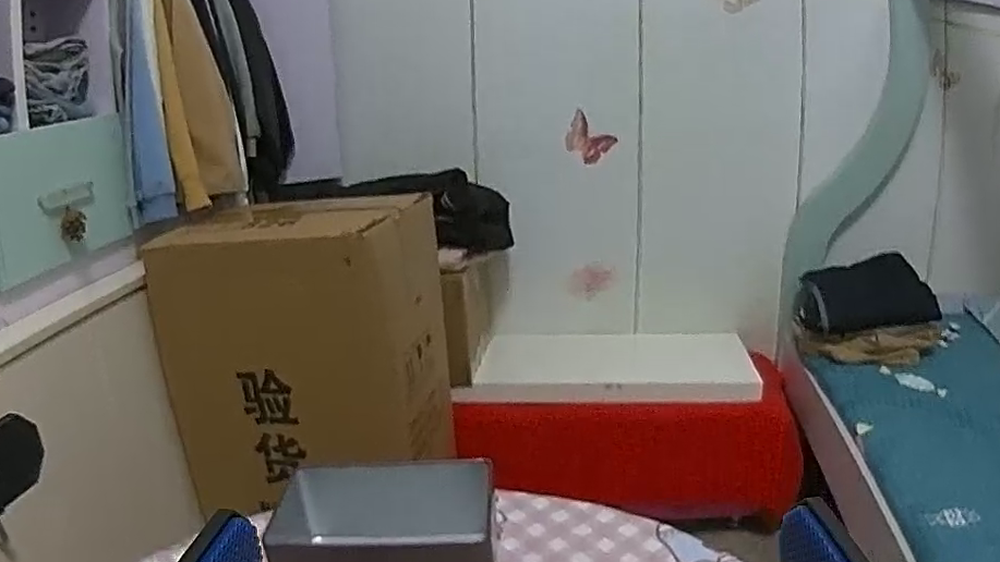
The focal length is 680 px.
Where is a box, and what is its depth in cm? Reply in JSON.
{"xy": [472, 284], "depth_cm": 152.8}
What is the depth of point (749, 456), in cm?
142.5
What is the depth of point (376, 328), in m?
1.021
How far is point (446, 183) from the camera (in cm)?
138.4
